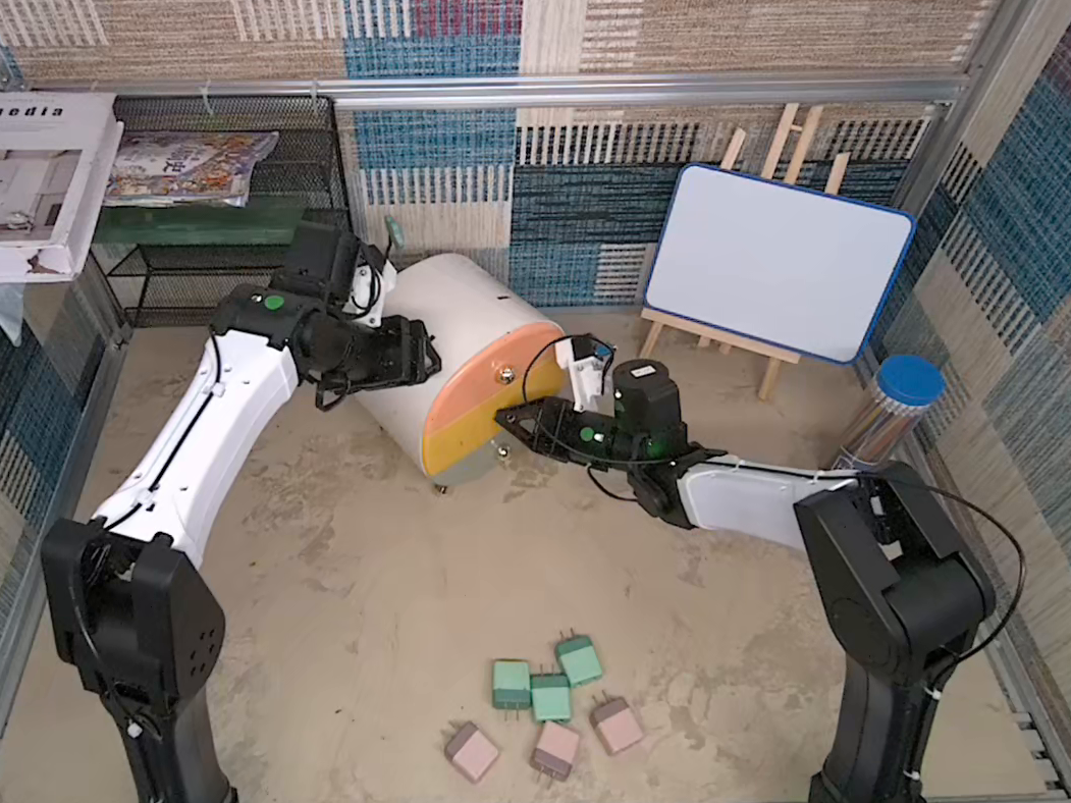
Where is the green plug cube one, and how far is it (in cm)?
(576, 656), 87.2 cm
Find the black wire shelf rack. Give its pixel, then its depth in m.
(160, 265), 1.169 m
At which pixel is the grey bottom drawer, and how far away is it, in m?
(478, 462), 0.934 m
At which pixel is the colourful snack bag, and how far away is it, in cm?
(147, 168), 85.7 cm
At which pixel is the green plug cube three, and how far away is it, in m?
(551, 692), 0.846 m
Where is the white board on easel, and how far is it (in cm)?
(794, 269), 99.4 cm
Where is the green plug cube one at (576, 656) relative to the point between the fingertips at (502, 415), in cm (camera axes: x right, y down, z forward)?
7.9, 27.0, -6.5
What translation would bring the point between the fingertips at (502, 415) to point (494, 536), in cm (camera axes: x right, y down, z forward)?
-0.7, 15.7, 5.3
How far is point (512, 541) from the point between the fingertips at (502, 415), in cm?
17.2
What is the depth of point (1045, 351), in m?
0.875
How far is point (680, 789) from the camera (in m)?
0.802
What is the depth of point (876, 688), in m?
0.562
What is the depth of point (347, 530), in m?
0.999
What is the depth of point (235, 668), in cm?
88.8
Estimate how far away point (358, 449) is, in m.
1.073
